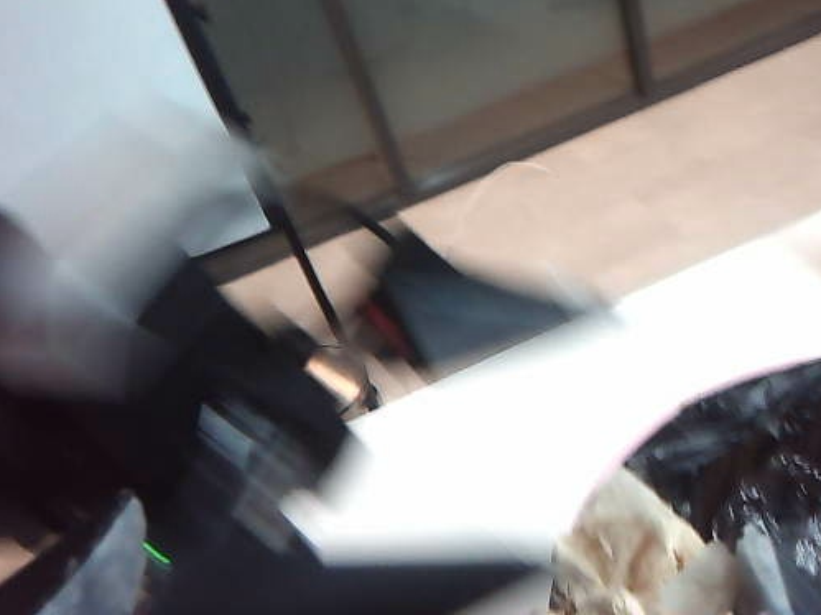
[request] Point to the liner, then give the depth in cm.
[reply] (790, 457), 32.9 centimeters
